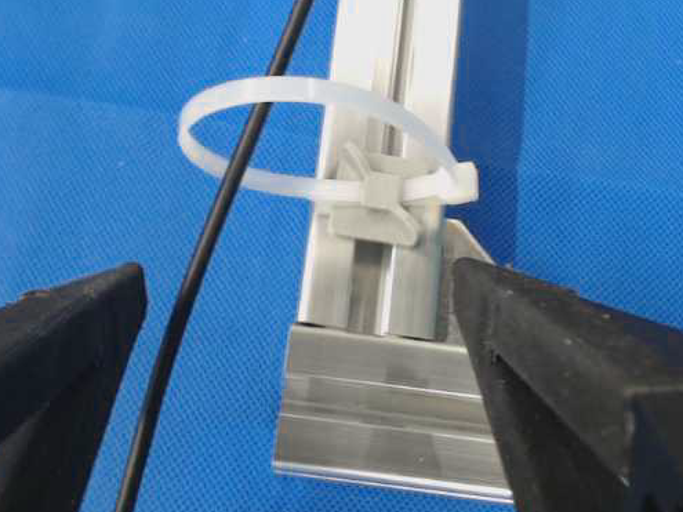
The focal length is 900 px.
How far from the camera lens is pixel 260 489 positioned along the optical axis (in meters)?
0.205

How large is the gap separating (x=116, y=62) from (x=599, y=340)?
0.566 ft

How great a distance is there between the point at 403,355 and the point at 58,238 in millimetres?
93

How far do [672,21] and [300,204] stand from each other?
0.379ft

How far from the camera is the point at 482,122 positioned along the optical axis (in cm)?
23.7

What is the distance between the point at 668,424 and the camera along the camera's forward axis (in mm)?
80

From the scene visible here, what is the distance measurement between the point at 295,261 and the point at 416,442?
5.9 cm

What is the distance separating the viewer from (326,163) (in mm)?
197

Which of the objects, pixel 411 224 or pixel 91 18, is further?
pixel 91 18

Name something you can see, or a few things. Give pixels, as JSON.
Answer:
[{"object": "wire", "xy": [204, 247]}]

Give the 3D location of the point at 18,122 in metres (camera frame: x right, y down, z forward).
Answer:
(-0.084, -0.035, 0.230)

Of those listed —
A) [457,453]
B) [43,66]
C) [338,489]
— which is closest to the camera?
[457,453]

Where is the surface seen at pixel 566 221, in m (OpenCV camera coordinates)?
(0.057, -0.009, 0.229)

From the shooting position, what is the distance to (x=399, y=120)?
0.520 ft

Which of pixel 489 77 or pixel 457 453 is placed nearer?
pixel 457 453

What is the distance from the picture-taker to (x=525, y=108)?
0.783ft

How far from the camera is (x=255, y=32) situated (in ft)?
0.789

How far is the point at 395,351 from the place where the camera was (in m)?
0.188
